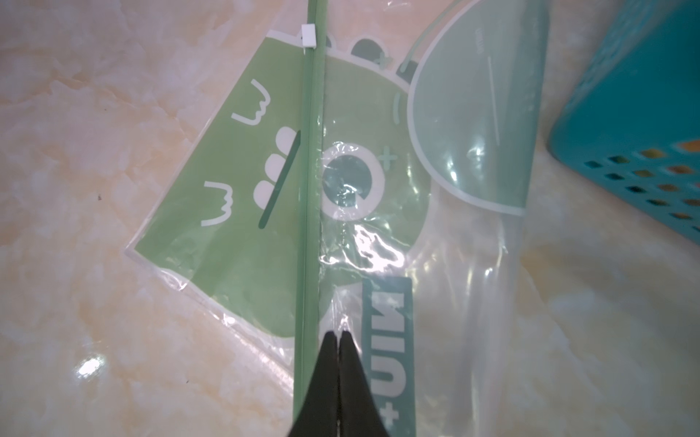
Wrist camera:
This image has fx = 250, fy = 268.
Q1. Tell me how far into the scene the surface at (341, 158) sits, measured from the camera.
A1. Looks like 14.6 centimetres.

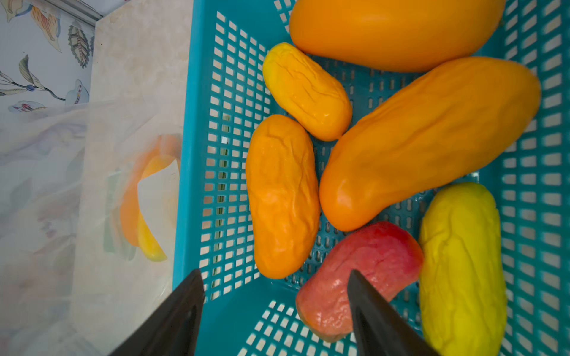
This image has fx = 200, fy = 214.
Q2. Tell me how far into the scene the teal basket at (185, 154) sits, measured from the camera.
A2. Looks like 16.7 centimetres.

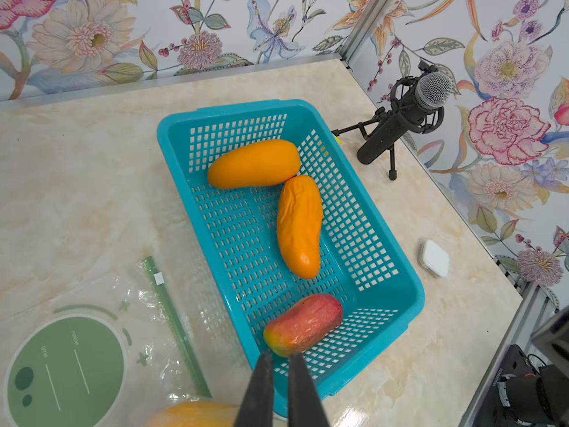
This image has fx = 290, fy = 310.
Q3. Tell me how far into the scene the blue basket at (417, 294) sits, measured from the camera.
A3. Looks like 40.2 centimetres.

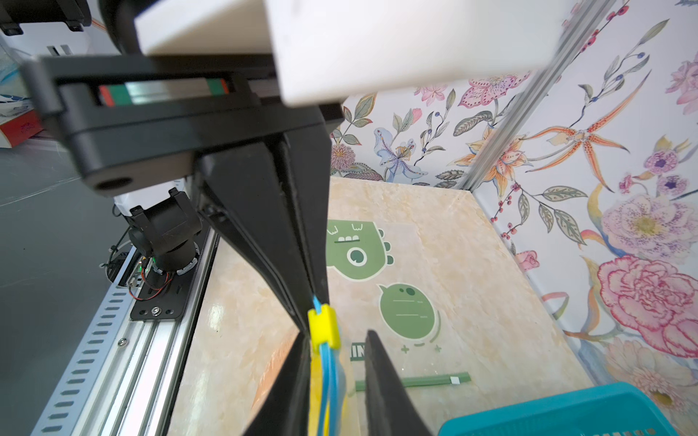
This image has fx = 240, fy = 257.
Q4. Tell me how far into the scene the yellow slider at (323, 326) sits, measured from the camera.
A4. Looks like 9.0 centimetres.

